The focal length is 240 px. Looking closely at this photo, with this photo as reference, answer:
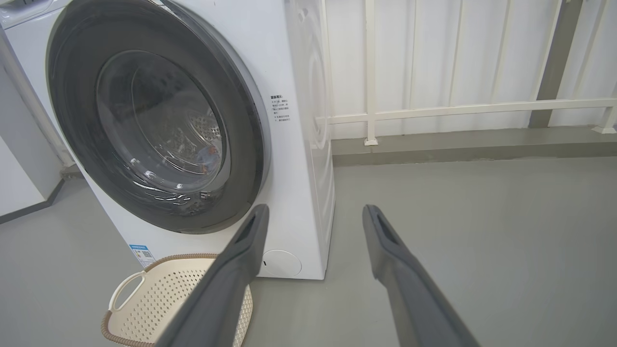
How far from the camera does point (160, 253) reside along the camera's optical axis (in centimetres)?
66.6

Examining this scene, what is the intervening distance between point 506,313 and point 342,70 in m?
1.042

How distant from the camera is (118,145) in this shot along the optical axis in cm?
52.8

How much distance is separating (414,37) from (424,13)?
0.339ft

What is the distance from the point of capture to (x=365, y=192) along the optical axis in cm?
98.8

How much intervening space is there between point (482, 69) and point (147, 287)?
4.916 ft

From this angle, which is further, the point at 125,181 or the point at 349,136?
the point at 349,136

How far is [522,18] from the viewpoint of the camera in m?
0.946

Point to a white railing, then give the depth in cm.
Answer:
(434, 108), 114.4 cm

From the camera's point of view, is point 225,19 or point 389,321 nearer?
point 225,19

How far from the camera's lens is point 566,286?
19.78 inches

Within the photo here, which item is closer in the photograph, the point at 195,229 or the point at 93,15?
the point at 93,15

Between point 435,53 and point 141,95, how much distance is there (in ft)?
3.779

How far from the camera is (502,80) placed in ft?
3.522

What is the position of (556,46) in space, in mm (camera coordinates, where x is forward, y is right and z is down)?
(939, 1059, -531)

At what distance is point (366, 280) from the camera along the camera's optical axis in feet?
2.003

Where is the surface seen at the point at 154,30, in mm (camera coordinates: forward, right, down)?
(356, -237, -218)

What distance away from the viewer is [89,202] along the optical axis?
1.282m
